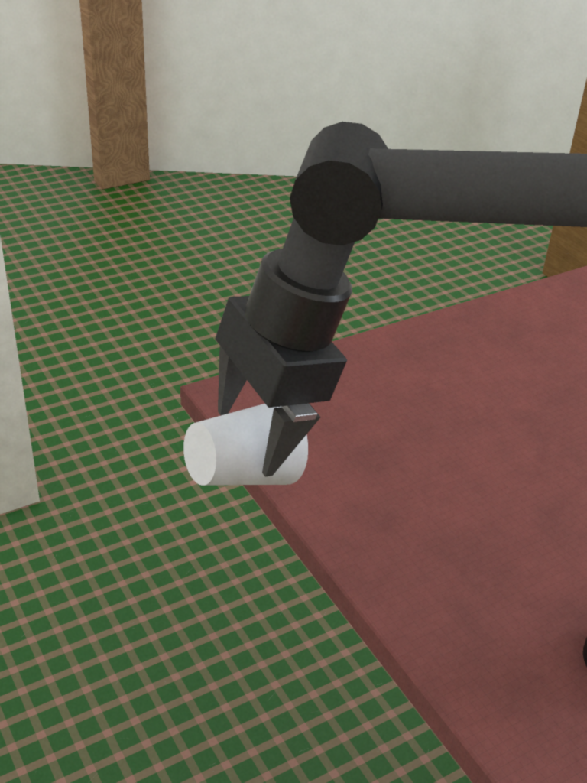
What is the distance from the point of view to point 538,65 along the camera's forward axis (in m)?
3.494

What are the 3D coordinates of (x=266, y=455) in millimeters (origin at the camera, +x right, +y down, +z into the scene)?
(-20, 48, 753)

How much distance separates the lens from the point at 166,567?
216.3 centimetres

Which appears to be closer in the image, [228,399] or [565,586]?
[228,399]

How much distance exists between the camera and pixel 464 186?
0.624m

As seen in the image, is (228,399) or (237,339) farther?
(228,399)

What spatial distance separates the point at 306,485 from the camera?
1.027 meters

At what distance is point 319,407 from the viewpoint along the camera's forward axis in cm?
113.1

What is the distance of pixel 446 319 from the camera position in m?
1.291

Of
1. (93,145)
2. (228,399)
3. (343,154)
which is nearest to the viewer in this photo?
(343,154)

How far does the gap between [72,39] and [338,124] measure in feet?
10.031

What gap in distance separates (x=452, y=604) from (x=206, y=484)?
11.19 inches

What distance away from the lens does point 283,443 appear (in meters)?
0.737

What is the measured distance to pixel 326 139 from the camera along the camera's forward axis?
65.7 cm

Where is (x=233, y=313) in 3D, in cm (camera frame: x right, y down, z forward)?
(-4.4, -5.8, 73.4)

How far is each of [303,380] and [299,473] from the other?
0.375ft

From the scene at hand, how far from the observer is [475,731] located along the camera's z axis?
0.804 metres

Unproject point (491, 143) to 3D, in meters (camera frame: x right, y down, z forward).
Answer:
(0.730, -0.913, 3.669)

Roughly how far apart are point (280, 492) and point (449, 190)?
466 mm

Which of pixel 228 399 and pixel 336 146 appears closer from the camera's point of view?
pixel 336 146

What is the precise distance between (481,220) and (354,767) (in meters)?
1.405

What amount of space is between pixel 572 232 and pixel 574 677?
242.5 centimetres

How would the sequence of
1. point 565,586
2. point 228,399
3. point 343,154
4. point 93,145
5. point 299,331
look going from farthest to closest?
point 93,145, point 565,586, point 228,399, point 299,331, point 343,154
